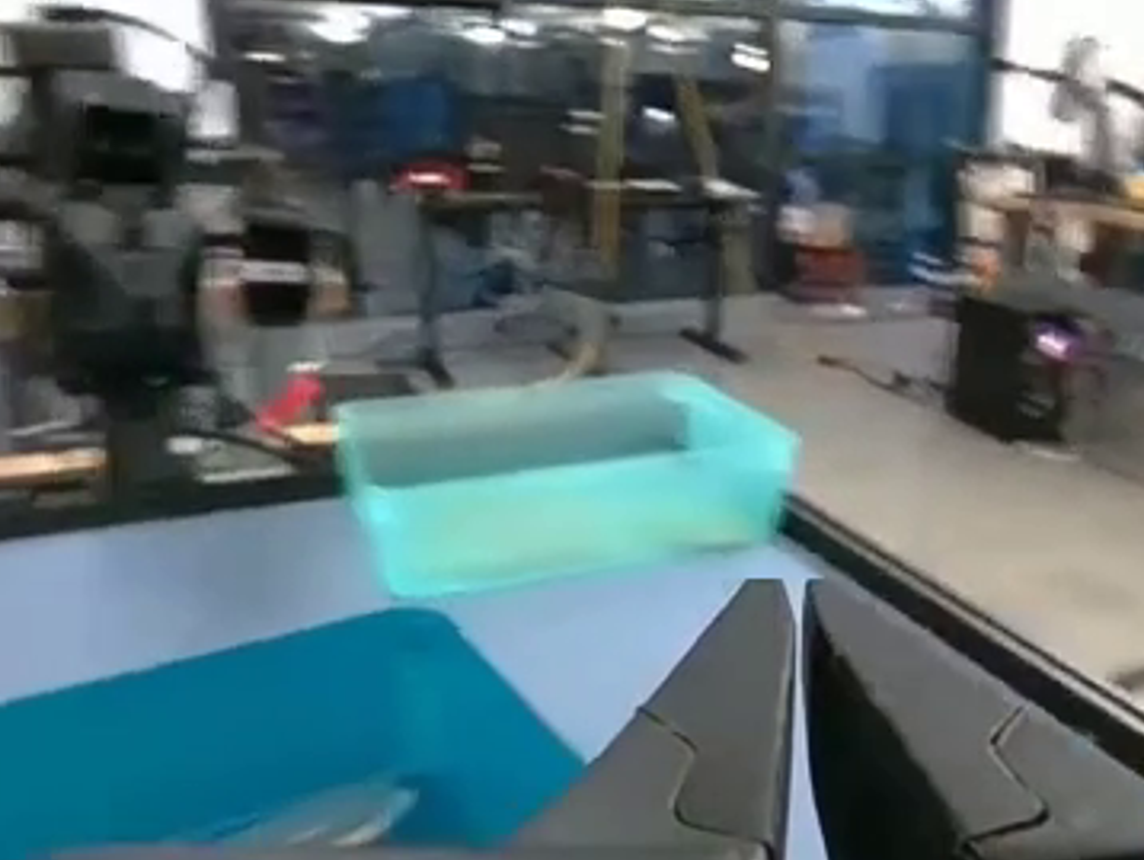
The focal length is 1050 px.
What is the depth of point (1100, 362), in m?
3.85
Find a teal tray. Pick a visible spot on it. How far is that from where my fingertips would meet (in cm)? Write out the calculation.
Where the fingertips would meet: pixel (819, 631), depth ~ 10.9 cm
Teal tray: pixel (519, 484), depth ~ 56.6 cm
Ahead = object depth - fingertip depth = 56.6 - 10.9 = 45.7 cm
Right of the fingertips ~ -11.8 cm
Down from the fingertips ~ -0.2 cm
Total distance = sqrt(ahead**2 + right**2 + down**2) = sqrt(45.7**2 + (-11.8)**2 + (-0.2)**2) = 47.2 cm
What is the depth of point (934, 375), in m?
4.39
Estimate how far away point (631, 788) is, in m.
0.06
